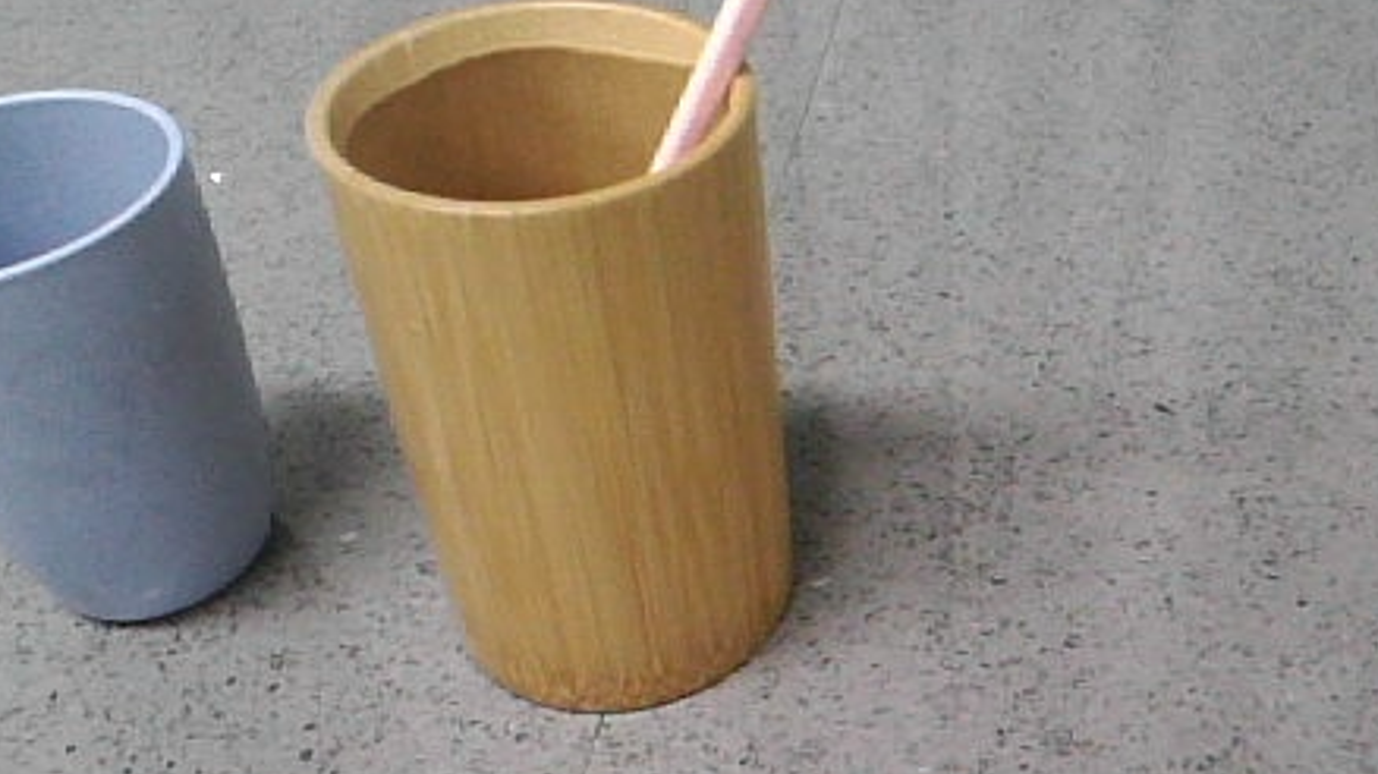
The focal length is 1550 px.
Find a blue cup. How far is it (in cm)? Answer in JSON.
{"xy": [55, 347], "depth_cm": 30.8}
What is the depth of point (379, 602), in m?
0.374
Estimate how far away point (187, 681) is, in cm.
35.8
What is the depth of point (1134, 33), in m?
0.578
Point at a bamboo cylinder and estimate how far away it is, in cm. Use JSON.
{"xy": [571, 325], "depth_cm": 27.6}
